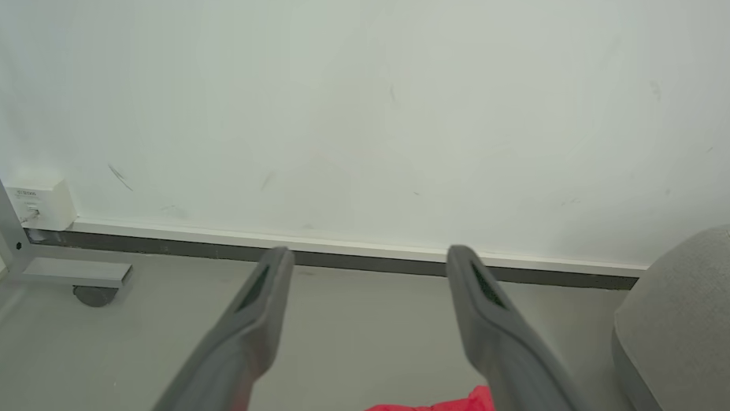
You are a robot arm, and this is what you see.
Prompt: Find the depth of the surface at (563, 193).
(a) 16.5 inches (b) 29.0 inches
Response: b

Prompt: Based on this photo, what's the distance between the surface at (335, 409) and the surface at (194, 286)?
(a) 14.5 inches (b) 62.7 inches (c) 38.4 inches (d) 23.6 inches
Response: a

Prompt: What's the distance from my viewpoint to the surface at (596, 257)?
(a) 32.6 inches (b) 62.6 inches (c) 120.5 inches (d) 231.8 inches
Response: a

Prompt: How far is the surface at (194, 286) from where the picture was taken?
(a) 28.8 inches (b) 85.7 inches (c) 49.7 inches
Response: a

